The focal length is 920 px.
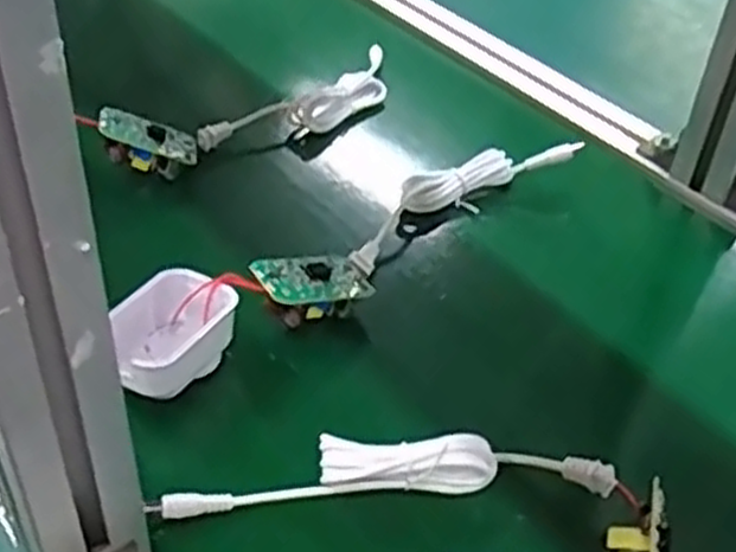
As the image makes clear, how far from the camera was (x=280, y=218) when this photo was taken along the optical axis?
562 millimetres

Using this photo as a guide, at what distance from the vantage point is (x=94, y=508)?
1.076 ft

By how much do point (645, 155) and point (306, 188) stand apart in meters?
0.234

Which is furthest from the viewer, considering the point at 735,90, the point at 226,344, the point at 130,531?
the point at 735,90

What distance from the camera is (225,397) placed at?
1.548 feet

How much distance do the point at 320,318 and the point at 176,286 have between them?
0.078 metres

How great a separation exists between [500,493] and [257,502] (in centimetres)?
10.9

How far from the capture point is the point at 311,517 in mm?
407

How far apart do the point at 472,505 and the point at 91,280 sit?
218 mm

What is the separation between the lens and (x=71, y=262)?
25.6 centimetres

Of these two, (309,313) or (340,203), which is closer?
(309,313)

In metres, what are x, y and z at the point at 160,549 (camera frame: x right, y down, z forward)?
(-0.088, 0.116, 0.392)

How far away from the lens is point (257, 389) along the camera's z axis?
0.481 meters

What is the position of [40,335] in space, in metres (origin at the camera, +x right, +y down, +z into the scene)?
(-0.095, 0.017, 0.267)

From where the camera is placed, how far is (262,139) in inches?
24.40

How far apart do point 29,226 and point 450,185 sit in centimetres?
36.1

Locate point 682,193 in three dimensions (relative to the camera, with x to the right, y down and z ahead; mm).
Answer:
(204, -54, 602)

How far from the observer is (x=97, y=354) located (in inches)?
11.35

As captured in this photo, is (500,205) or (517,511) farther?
(500,205)

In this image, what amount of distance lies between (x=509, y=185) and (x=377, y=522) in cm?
26.5

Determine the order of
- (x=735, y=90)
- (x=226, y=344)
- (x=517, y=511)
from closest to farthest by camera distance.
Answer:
(x=517, y=511), (x=226, y=344), (x=735, y=90)

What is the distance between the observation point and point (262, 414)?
1.577ft

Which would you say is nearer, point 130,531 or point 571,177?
point 130,531
